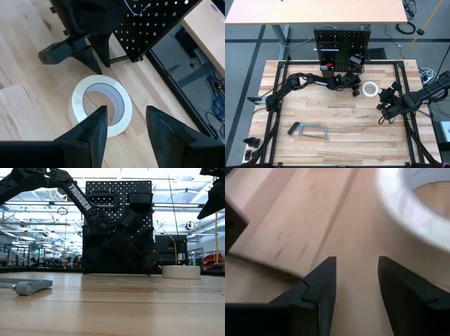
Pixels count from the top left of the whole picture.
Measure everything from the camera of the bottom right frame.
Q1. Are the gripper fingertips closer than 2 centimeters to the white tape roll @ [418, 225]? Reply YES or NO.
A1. NO

